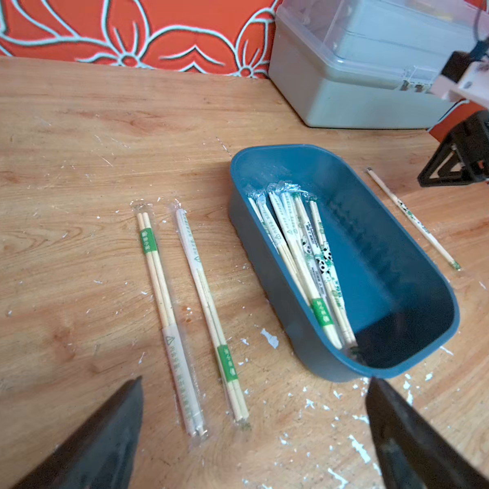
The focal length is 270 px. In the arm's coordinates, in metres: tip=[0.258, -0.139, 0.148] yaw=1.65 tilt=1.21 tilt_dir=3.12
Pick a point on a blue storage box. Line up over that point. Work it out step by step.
Blue storage box: pixel (399, 296)
Going straight down, the gripper lands at: (200, 444)
Gap right in the picture ≈ 0.201 m
Gap up in the picture ≈ 0.131 m
Picture right, in the arm's axes = (cos(yaw), sin(yaw)) = (cos(1.65), sin(1.65)) = (-0.079, 0.997)
Picture up, in the arm's axes = (-sin(yaw), cos(yaw)) = (-0.997, -0.079)
Move = gap right × picture right + gap up × picture up = 0.201 × (-0.079, 0.997) + 0.131 × (-0.997, -0.079) = (-0.146, 0.190) m
New position = tip + move = (0.258, -0.139) + (-0.146, 0.190) = (0.112, 0.051) m
Distance to move = √((-0.146)² + 0.190²) = 0.240 m
Lined up before the move (within 0.02 m)? 0.240 ≥ 0.02, so no
